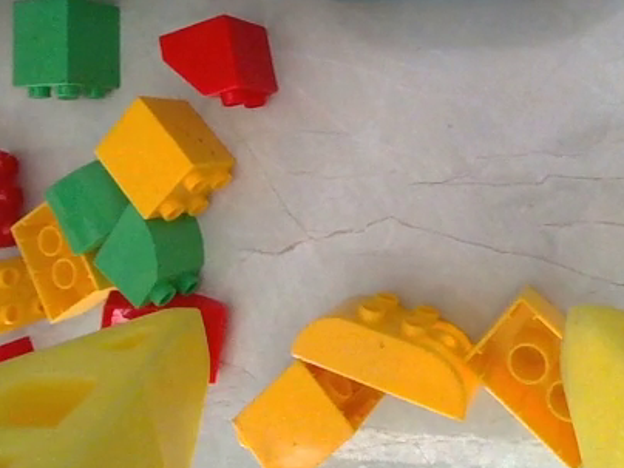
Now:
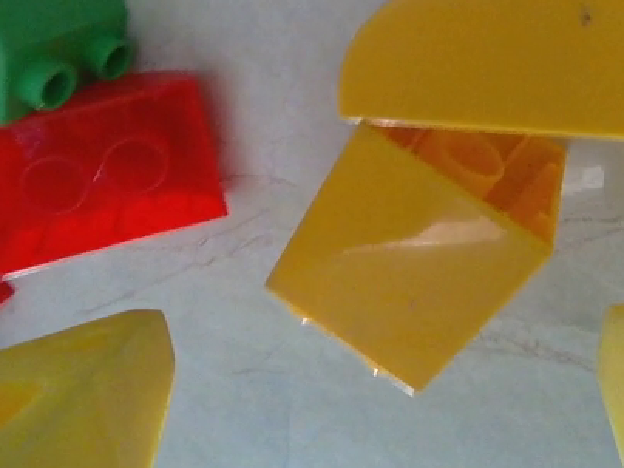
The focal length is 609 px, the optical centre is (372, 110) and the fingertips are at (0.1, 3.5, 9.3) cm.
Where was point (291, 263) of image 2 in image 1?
[248, 413]
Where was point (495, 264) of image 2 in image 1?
[333, 436]
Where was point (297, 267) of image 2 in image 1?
[250, 417]
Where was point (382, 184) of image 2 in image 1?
[298, 388]
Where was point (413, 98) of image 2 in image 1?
[319, 355]
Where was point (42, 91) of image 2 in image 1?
[162, 298]
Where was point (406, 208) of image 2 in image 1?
[304, 403]
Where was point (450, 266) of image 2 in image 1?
[315, 433]
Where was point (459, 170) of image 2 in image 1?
[331, 390]
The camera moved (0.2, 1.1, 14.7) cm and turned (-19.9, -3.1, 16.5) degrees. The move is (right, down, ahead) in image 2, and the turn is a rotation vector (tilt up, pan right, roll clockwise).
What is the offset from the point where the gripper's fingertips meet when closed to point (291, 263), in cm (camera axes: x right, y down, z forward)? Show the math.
Match in image 1: (248, 413)
Lens distortion: too large to triangulate
Depth by eye ≈ 9.7 cm
Right of the camera = (x − centre x) × depth / focal length = (291 − 372) × 9.7 / 609 = -1.3 cm
Down from the camera = (y − centre y) × depth / focal length = (263 − 110) × 9.7 / 609 = 2.4 cm
From the fingertips = (right, down, depth) − fingertips = (-1.3, 2.4, 9.7) − (0.1, 3.5, 9.3) = (-1.4, -1.1, 0.4) cm
Between the fingers? maybe
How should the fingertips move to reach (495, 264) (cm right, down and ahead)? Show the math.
Match in image 1: (333, 436)
Lens distortion: small
With the camera's turn undone = (333, 436) rotated by (19.9, 3.1, -16.5) degrees = (424, 195)
Parallax in x = 424 − 495 = -71 px
Pixels from centre = 424 − 372 = 52 px
Depth = (focal length × move right − pixels from centre × move ahead) / parallax = (609 × 0.2 − 52 × 14.7) / (-71) = (121.8 − 764.4) / (-71) = -642.6 / (-71) = 9.1 cm
Right of the camera = (x − centre x) × depth / focal length = (495 − 372) × 9.1 / 609 = 1.8 cm
Down from the camera = (y − centre y) × depth / focal length = (264 − 110) × 9.1 / 609 = 2.3 cm
From the fingertips = (right, down, depth) − fingertips = (1.8, 2.3, 9.1) − (0.1, 3.5, 9.3) = (1.7, -1.2, -0.2) cm
Between the fingers? maybe
